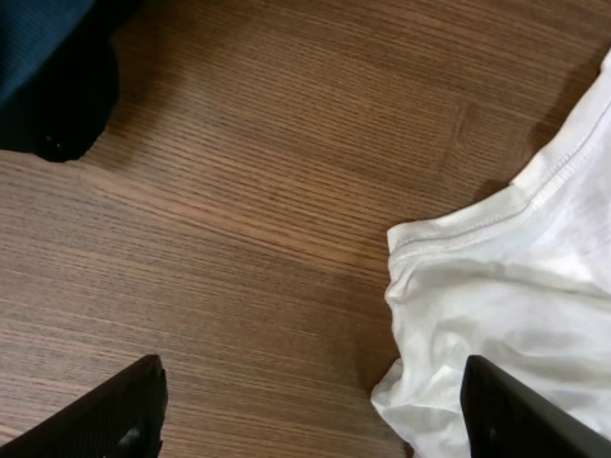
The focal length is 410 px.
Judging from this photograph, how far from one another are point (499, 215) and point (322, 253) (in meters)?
0.094

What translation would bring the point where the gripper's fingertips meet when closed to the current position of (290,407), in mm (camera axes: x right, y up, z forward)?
(-9, -59, 119)

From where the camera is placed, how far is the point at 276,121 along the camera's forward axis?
0.196m

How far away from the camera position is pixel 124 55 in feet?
0.616

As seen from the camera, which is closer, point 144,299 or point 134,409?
point 134,409

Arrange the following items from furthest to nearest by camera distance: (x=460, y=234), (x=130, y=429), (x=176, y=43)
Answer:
(x=460, y=234) > (x=176, y=43) > (x=130, y=429)

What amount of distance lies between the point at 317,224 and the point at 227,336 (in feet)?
0.235

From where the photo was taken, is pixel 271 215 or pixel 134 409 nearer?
pixel 134 409

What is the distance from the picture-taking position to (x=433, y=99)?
20.1 cm

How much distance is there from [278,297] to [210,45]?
0.123 metres

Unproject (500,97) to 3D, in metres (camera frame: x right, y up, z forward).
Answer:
(0.098, 0.066, 0.203)

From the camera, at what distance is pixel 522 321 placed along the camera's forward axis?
218 mm

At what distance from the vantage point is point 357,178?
0.202 meters

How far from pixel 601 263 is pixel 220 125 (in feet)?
0.698

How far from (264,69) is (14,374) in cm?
18.9

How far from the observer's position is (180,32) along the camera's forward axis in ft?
0.618

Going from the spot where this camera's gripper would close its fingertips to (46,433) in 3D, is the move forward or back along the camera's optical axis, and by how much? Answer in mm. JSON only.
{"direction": "back", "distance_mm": 34}

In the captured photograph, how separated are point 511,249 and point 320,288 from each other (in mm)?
102

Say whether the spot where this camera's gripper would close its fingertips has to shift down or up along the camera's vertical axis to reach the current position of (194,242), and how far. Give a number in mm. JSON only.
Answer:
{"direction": "up", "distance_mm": 28}

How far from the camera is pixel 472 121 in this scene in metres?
0.204

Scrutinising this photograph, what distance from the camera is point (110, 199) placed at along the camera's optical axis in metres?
0.195

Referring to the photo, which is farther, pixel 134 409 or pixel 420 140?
pixel 420 140

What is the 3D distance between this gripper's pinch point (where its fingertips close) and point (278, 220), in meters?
0.114

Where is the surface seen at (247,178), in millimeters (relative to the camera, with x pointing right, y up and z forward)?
(-27, 24, 198)

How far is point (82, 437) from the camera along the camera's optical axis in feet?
0.211

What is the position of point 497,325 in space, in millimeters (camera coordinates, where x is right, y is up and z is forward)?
(103, -51, 217)

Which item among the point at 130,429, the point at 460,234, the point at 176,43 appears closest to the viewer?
the point at 130,429
